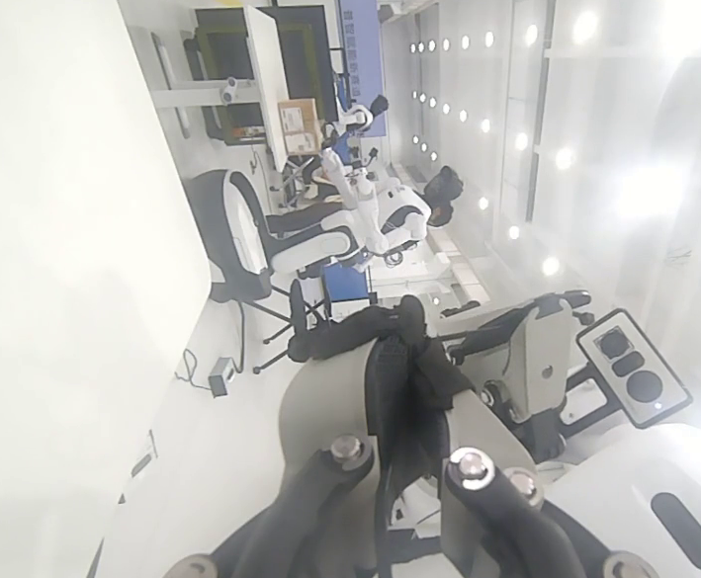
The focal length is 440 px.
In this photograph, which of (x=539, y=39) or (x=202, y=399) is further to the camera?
(x=539, y=39)

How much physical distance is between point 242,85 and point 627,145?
381.8cm

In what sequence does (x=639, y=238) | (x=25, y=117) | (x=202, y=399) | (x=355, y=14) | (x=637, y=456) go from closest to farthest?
(x=637, y=456) → (x=25, y=117) → (x=202, y=399) → (x=639, y=238) → (x=355, y=14)

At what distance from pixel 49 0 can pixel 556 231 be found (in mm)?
5797

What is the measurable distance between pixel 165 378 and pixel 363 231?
201.4 centimetres

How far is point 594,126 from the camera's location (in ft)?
15.335

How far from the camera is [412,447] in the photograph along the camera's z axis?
119 mm

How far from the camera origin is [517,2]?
5.781 metres

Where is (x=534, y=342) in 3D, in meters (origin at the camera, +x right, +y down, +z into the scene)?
(0.065, 0.019, 0.144)

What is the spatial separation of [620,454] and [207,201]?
2432mm

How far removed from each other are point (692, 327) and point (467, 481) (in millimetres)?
4744

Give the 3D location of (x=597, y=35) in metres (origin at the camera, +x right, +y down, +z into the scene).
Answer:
(2.542, -2.521, 4.540)

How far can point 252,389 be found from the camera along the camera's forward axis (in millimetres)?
3267

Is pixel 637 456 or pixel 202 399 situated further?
pixel 202 399

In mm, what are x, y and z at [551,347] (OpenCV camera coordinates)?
(73, 21, 147)

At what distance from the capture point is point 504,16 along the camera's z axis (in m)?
6.172

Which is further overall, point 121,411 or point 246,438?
point 246,438

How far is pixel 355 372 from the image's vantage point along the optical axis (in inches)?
4.55

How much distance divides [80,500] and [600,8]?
5.747 metres

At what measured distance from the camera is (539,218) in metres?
5.810

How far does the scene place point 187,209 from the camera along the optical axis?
738mm

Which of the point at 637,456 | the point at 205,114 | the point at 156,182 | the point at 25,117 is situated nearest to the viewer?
the point at 637,456

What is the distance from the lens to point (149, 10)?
2.812 meters
